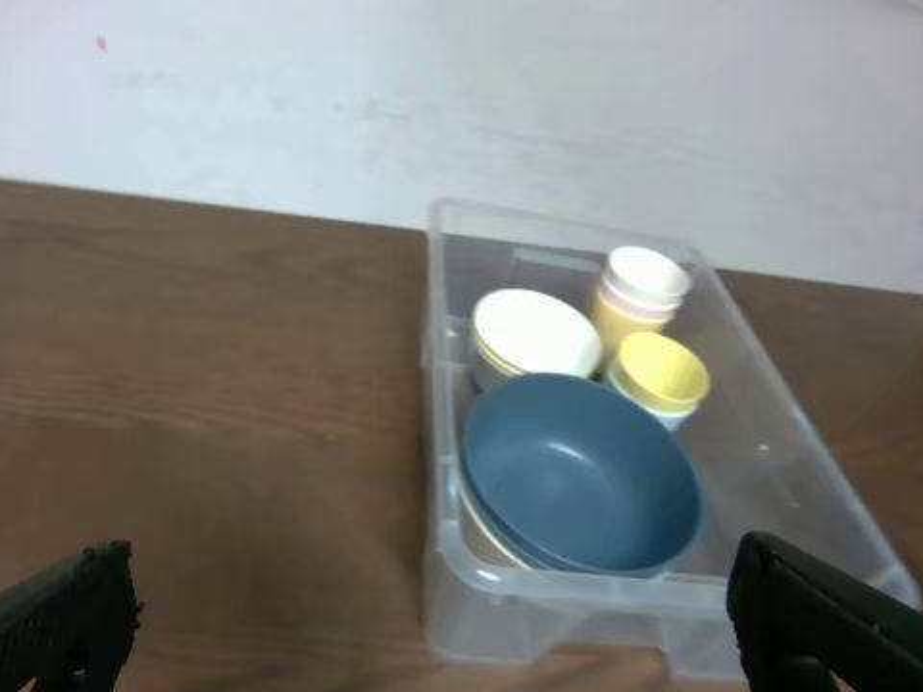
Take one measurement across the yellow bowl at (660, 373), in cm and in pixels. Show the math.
Real size ≈ 7.3 cm
Edges: (617, 352), (703, 395)
Size in pixels = √((703 - 617)² + (395 - 352)²) = 96 px
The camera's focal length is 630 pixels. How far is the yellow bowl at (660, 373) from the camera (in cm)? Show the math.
Distance from the camera = focal length × real size / size in pixels = 630 × 7.3 / 96 = 47.9 cm
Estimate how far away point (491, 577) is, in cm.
30.1
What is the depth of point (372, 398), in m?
0.561
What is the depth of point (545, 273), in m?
0.623
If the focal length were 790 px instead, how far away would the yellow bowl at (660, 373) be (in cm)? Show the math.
Distance from the camera = focal length × real size / size in pixels = 790 × 7.3 / 96 = 60.1 cm
